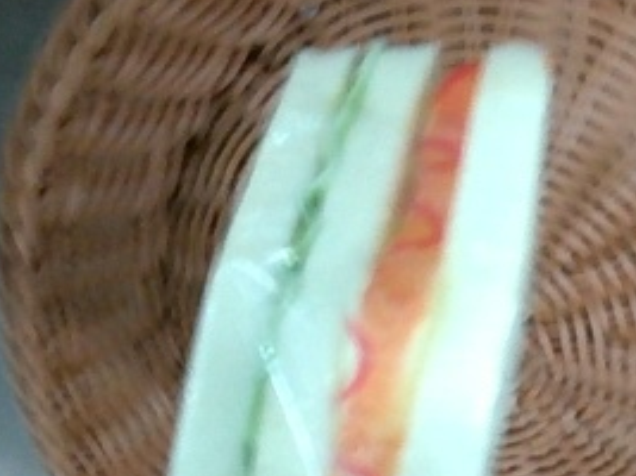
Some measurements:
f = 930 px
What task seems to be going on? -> Probably picking up a wrapped sandwich from a wicker basket or placing it there
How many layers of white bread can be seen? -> Three
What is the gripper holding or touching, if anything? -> Can't tell; no gripper is visible
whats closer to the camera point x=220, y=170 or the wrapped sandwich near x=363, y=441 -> The wrapped sandwich near x=363, y=441.
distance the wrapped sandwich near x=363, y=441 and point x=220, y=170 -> ~19.1 centimeters.
